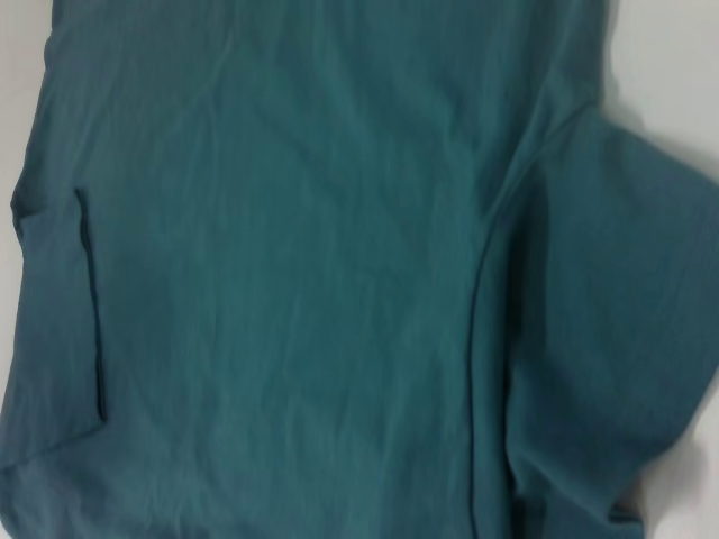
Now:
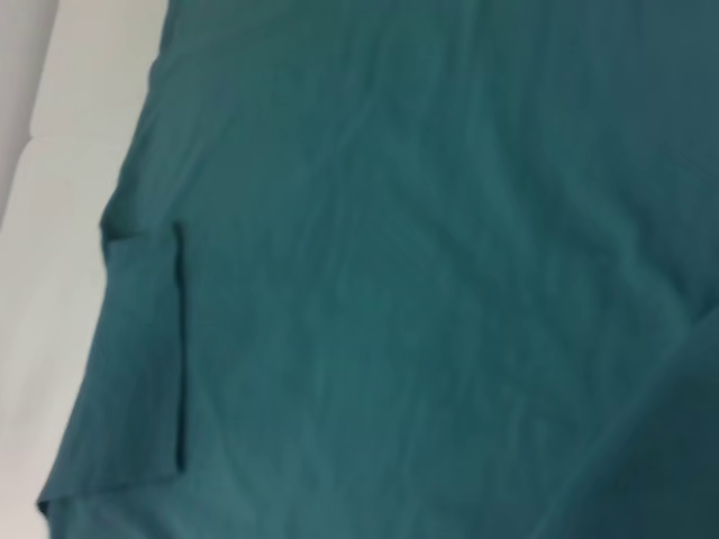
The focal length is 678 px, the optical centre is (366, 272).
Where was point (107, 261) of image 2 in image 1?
[21, 238]
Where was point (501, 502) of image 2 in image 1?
[364, 379]
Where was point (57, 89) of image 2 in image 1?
out of view
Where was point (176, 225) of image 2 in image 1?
[79, 191]
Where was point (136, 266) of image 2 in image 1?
[47, 238]
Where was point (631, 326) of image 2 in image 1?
[453, 196]
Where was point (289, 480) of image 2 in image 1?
[194, 405]
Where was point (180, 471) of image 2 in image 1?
[102, 420]
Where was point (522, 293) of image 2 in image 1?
[368, 188]
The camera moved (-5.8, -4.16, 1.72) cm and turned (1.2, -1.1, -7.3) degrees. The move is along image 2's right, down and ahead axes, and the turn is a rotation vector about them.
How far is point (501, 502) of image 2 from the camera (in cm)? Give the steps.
In image 1: (364, 379)
Lens distortion: small
Without the rotation = (364, 379) rotated by (-1.2, 1.1, 7.3) degrees = (362, 393)
Shift in x = 362 - 501 = -139 px
Pixels from centre = 362 - 366 = -4 px
Depth = (focal length * move right - pixels from centre * move ahead) / shift = (678 * (-5.8) - (-4) * 1.72) / (-139) = (-3932.4 - (-6.88)) / (-139) = -3925.52 / (-139) = 28.2 cm
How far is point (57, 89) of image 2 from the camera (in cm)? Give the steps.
In image 1: out of view, so can't triangulate
Depth by eye: about 75.9 cm
